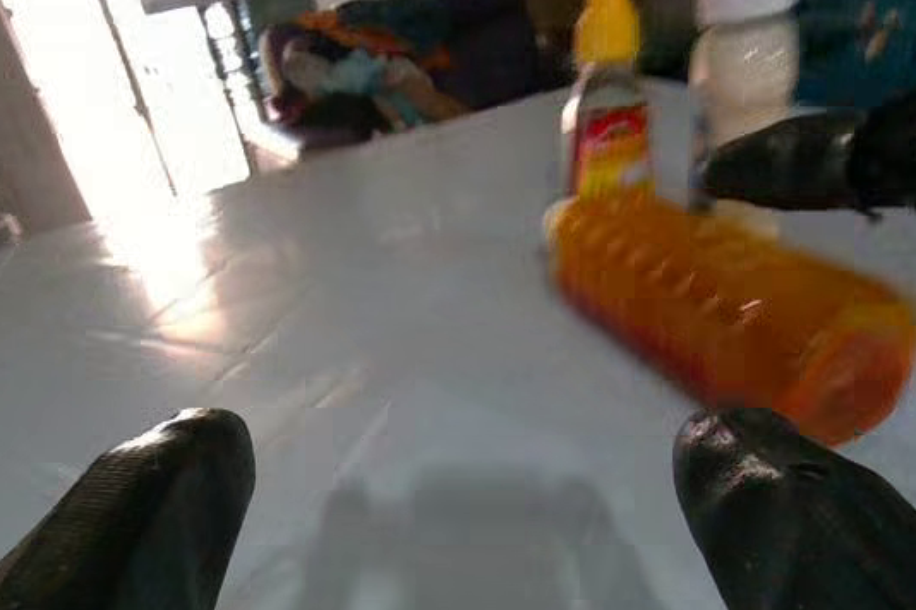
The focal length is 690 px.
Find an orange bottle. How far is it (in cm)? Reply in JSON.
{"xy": [755, 322], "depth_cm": 24.4}
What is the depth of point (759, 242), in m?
0.280
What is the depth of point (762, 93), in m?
0.323
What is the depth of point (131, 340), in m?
0.455
